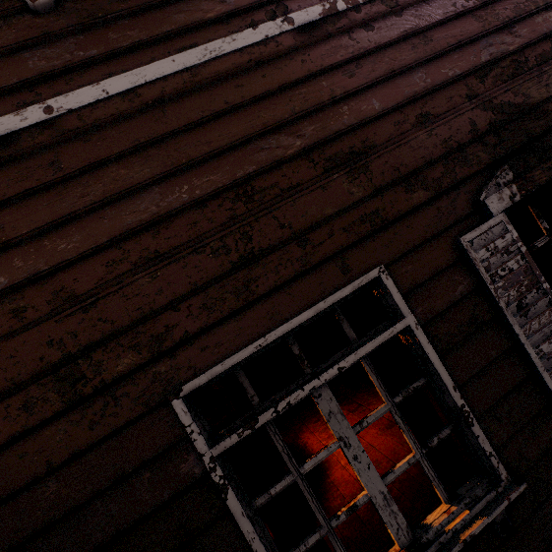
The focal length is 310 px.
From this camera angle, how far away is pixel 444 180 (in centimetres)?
213

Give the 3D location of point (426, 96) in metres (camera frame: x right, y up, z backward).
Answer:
(1.04, 1.24, -2.23)

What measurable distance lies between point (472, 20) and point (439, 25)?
301mm

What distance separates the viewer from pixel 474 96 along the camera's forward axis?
7.57 ft

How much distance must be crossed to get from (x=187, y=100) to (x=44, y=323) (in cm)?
146

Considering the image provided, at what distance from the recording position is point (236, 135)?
189 centimetres

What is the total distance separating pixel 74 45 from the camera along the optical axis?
1797 mm

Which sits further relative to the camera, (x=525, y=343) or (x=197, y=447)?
(x=525, y=343)

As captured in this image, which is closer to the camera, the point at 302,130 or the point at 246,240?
the point at 246,240

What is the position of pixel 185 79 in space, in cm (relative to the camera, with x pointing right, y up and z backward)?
(-54, 118, -189)

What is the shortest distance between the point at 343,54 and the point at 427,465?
265 cm

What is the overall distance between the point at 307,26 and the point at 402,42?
0.70 meters

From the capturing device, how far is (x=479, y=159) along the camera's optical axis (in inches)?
87.1

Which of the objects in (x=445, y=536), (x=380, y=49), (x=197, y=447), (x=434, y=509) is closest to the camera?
(x=197, y=447)

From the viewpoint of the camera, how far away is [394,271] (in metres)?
1.97

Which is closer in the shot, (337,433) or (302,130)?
(337,433)

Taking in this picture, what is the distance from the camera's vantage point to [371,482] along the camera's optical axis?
1775mm

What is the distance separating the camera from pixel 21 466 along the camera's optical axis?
1.44m

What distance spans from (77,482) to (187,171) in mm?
1683

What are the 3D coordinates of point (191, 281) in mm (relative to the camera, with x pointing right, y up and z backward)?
(-463, -32, -1708)

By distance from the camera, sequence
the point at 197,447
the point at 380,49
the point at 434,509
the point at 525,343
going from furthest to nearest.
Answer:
the point at 380,49 → the point at 525,343 → the point at 434,509 → the point at 197,447

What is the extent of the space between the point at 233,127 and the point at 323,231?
0.83m

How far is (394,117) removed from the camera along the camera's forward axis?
215cm
